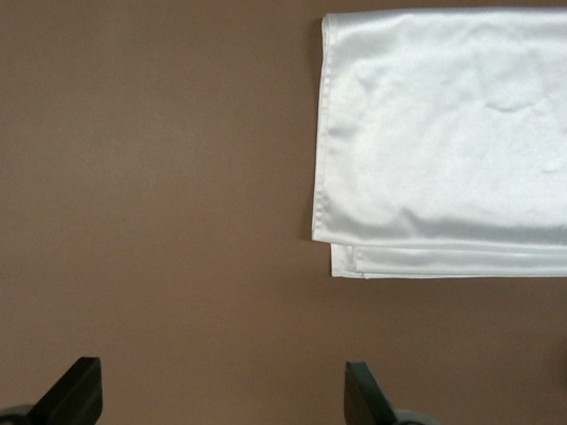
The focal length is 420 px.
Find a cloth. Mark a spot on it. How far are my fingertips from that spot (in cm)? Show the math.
Where the fingertips would meet: pixel (223, 380), depth ≈ 16.4 cm
Cloth: pixel (452, 157), depth ≈ 56.7 cm
Forward = object depth - fingertip depth = 56.7 - 16.4 = 40.3 cm
Right of the fingertips ≈ 28.9 cm
Down from the fingertips ≈ -15.3 cm
Straight-line distance = √(forward² + right² + down²) = √(40.3² + 28.9² + (-15.3)²) = 51.9 cm
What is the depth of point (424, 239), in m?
0.574
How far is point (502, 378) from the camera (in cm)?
59.9
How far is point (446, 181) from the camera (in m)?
0.570
